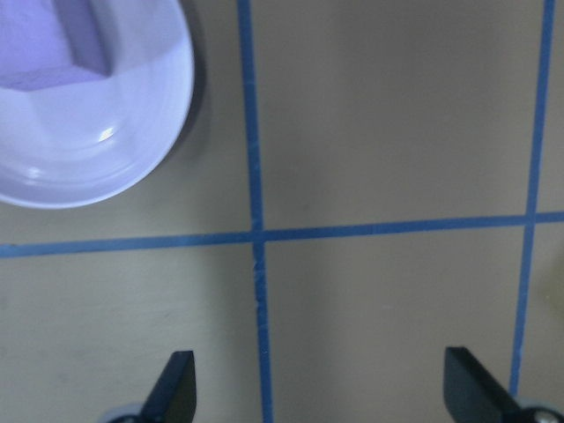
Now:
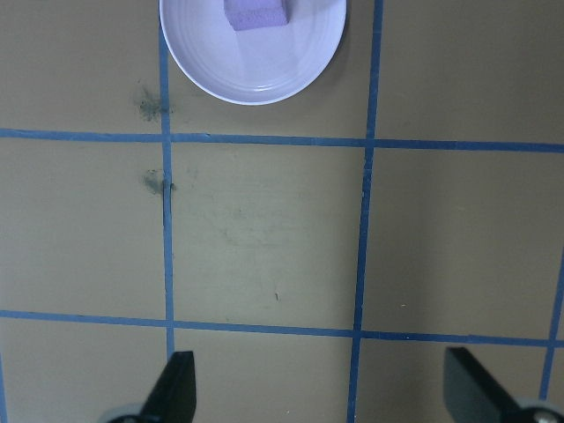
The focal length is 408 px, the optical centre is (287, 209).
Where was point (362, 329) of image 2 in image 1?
out of view
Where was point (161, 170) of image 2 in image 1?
out of view
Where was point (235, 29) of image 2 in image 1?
[22, 90]
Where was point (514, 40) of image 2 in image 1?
[438, 85]
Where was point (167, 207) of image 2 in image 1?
out of view
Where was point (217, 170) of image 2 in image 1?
[36, 296]
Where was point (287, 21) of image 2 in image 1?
[107, 75]
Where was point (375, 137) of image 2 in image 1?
[265, 227]
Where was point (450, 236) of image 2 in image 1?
[377, 342]
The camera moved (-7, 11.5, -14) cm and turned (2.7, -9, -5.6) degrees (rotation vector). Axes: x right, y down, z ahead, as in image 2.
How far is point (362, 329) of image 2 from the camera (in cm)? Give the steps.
In image 1: out of view, so can't triangulate
Estimated depth: about 51.5 cm
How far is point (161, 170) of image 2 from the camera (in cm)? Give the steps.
In image 1: out of view, so can't triangulate
Estimated depth: about 49.5 cm
